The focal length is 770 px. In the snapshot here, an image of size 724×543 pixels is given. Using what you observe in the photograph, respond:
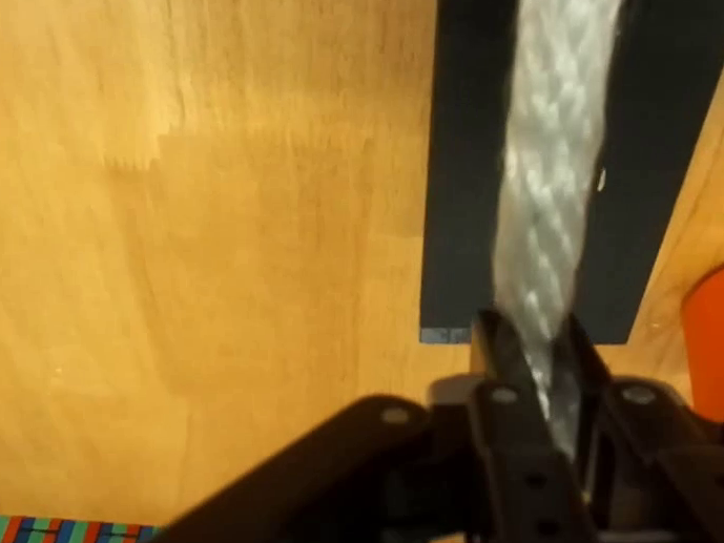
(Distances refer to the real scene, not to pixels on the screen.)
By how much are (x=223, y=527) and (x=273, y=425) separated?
11.98 inches

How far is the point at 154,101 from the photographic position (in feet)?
0.86

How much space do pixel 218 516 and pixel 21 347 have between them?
29.9 centimetres

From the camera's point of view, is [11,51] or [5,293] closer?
[11,51]

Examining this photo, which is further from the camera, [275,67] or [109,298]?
[109,298]

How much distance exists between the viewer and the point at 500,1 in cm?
17.2

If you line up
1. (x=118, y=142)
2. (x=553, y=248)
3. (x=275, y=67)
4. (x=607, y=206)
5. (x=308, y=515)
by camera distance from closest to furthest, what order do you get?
(x=308, y=515), (x=553, y=248), (x=607, y=206), (x=275, y=67), (x=118, y=142)

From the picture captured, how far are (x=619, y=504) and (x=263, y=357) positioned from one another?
0.25 m

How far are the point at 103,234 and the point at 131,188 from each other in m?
0.03

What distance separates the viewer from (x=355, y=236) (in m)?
0.30

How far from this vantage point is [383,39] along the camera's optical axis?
241 millimetres

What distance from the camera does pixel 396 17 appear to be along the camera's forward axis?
0.774ft

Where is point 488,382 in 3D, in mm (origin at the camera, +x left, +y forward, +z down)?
(-22, 130, 19)

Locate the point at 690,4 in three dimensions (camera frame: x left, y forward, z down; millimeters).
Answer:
(-73, 168, -59)

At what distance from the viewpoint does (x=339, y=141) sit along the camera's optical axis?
0.881ft

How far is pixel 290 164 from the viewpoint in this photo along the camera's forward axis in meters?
0.28

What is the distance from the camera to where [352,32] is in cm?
24.0

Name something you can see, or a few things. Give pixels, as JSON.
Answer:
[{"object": "white rope", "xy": [559, 101]}]
